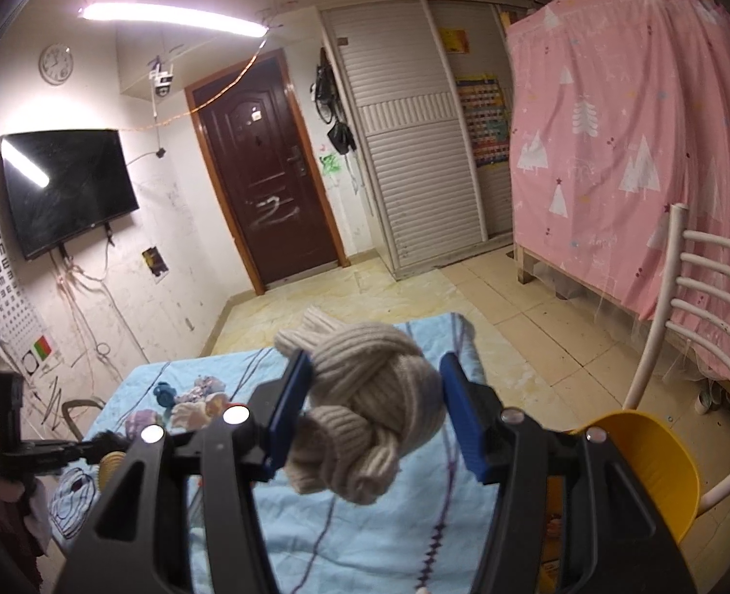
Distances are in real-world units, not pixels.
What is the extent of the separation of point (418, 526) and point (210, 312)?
95.27 inches

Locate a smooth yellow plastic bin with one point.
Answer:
(655, 457)

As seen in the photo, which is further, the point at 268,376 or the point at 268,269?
the point at 268,269

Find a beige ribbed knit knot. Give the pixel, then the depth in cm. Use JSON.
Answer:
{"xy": [369, 414], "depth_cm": 10.5}

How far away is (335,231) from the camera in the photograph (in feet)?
8.311

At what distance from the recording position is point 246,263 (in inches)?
99.20

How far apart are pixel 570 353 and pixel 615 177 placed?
773mm

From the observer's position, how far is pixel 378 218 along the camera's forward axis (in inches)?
77.05

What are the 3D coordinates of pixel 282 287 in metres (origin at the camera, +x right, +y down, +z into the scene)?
(-0.750, -0.088, 2.660)

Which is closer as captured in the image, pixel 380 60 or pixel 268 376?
pixel 268 376

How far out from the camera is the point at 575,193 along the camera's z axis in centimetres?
100.5

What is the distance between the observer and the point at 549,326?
125.9 cm

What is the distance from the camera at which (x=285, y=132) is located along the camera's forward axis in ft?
7.030

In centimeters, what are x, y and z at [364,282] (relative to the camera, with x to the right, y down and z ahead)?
(-0.5, -11.3, 228.4)

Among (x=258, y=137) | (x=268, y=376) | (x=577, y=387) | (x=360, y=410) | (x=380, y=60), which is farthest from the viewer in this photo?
(x=258, y=137)

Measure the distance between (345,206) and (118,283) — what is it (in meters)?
1.858

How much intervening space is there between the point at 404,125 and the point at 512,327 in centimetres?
138.1

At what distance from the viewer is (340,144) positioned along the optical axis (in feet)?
5.656

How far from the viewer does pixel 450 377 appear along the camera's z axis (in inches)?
4.11

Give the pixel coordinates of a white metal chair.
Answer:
(684, 331)
